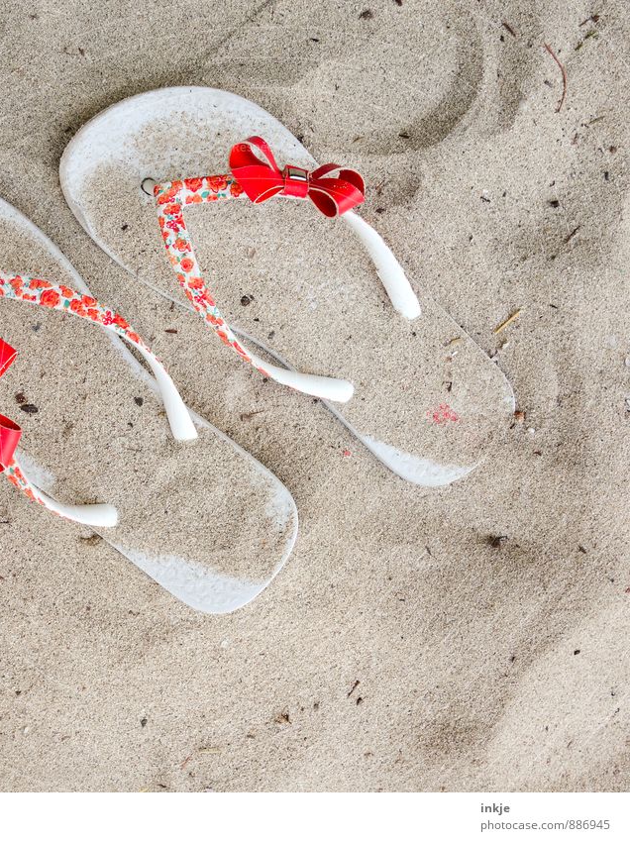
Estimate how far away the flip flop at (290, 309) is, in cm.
74.5
